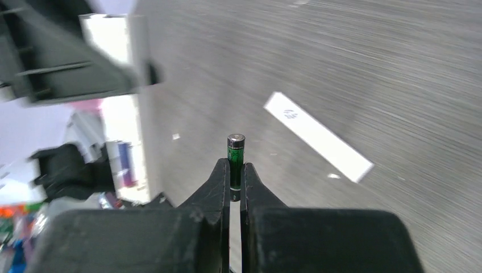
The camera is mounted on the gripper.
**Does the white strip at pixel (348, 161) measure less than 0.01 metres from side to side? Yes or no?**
no

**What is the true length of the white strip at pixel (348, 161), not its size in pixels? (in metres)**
0.16 metres

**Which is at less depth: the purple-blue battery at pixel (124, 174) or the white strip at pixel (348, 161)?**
the purple-blue battery

